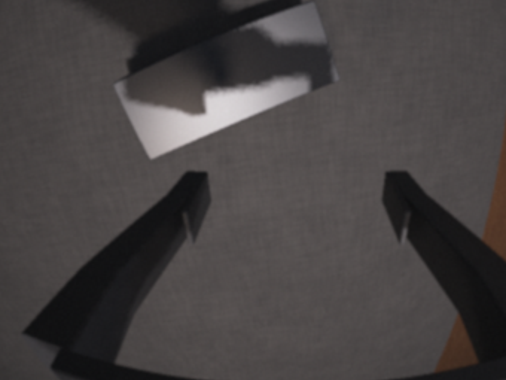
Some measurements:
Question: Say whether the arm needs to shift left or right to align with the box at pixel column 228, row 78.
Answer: left

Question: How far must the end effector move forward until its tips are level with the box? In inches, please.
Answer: 3.1

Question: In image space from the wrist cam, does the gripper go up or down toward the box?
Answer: up

